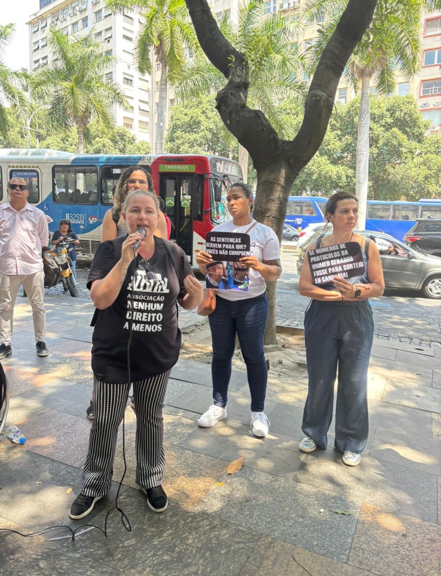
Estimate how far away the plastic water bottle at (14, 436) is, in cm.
325.8
